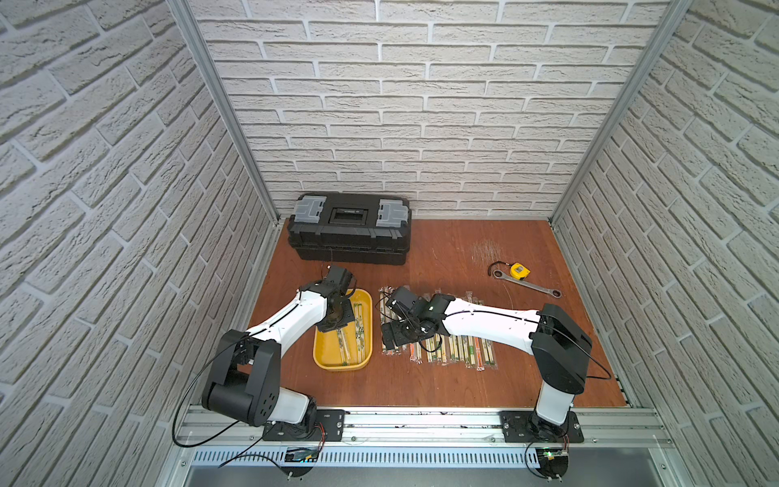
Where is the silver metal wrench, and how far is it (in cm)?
(500, 274), 105.3 cm
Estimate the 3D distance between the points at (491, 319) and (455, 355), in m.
0.385
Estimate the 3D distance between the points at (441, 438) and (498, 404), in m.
0.177
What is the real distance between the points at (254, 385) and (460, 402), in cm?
57.4
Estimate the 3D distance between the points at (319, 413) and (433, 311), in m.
0.441
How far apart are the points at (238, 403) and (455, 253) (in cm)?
85.1
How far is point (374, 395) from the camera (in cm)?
80.8
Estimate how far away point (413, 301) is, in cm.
67.2
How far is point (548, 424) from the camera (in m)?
0.649
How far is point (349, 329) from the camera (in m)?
0.937
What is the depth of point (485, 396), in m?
0.808
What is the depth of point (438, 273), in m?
1.065
